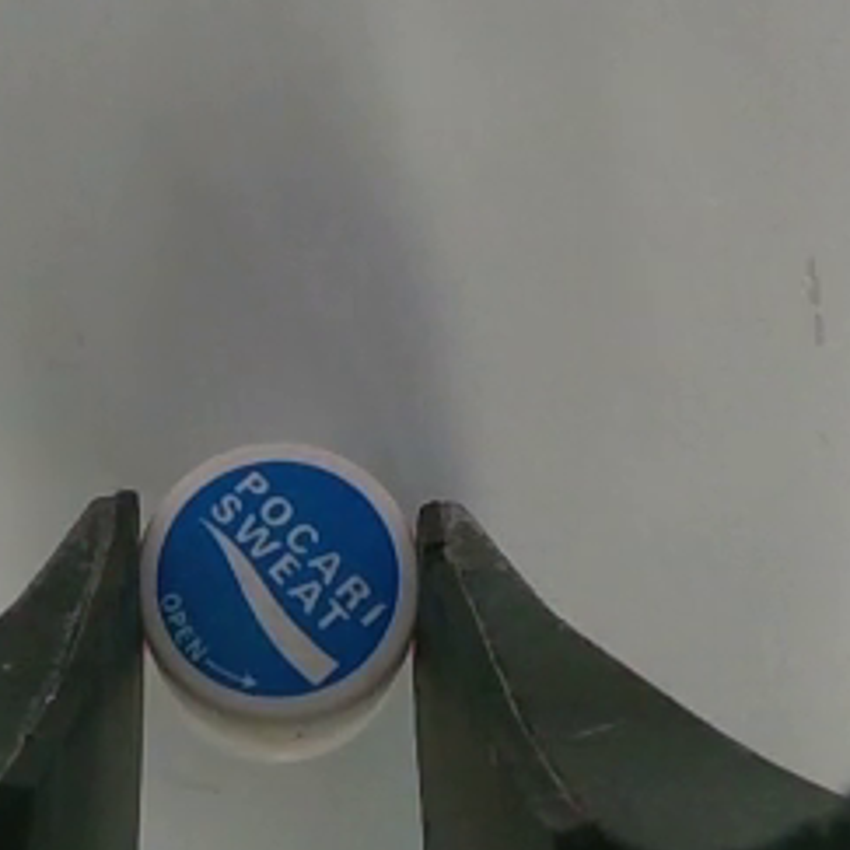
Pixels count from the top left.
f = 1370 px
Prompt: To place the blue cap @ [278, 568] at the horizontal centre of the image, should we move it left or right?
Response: right

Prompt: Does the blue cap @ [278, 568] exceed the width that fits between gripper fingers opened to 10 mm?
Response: yep

